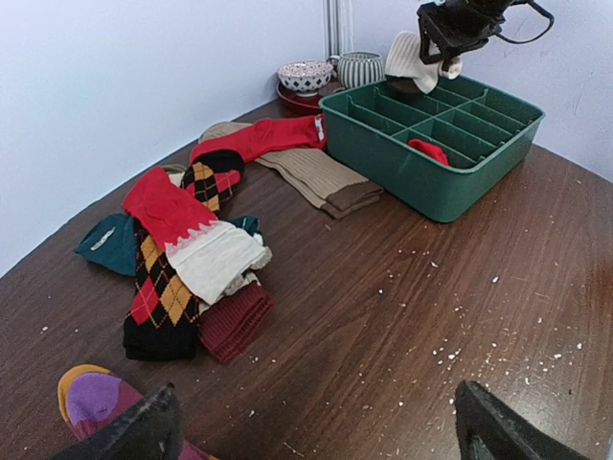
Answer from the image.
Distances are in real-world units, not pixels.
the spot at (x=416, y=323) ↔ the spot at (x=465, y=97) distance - 15.4 in.
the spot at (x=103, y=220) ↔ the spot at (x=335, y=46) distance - 26.2 in.
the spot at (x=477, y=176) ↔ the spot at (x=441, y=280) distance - 5.0 in.
